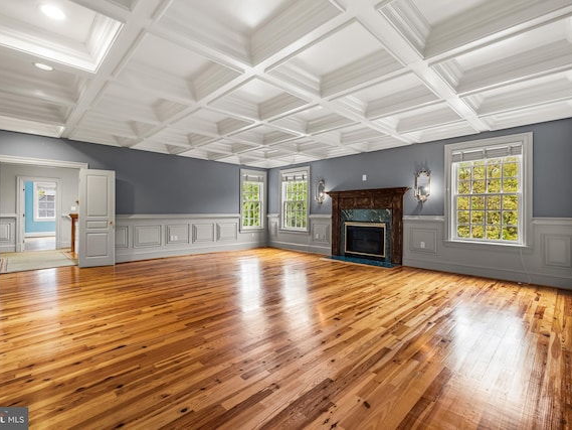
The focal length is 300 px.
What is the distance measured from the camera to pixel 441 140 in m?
5.66

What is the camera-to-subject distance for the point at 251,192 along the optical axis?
349 inches

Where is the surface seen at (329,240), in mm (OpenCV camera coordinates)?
(1072, 626, 7530)

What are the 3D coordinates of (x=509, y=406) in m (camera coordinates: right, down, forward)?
(1.25, 1.07, 1.71)

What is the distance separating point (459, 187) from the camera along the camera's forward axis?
5555mm

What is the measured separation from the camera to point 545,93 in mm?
3714

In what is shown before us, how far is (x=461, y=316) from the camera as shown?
314 cm

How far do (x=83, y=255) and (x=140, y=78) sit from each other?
406 centimetres

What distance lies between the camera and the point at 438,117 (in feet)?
15.1

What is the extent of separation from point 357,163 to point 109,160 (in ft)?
17.8

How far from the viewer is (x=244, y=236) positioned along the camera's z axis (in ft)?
28.3

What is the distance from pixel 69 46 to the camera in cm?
278

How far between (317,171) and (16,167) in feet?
27.4

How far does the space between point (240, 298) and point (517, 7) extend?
370 centimetres

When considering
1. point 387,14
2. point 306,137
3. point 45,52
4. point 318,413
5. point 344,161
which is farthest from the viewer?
point 344,161

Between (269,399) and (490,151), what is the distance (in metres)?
5.36

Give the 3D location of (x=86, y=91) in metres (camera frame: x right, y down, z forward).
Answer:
(-2.31, -1.43, 3.44)

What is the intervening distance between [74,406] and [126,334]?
1013 millimetres

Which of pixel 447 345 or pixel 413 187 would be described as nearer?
pixel 447 345

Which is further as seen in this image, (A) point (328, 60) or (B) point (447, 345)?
(A) point (328, 60)

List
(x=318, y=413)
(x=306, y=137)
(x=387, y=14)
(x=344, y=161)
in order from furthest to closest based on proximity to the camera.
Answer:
(x=344, y=161), (x=306, y=137), (x=387, y=14), (x=318, y=413)

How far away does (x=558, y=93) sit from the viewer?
11.9ft

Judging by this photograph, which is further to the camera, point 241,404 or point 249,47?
point 249,47
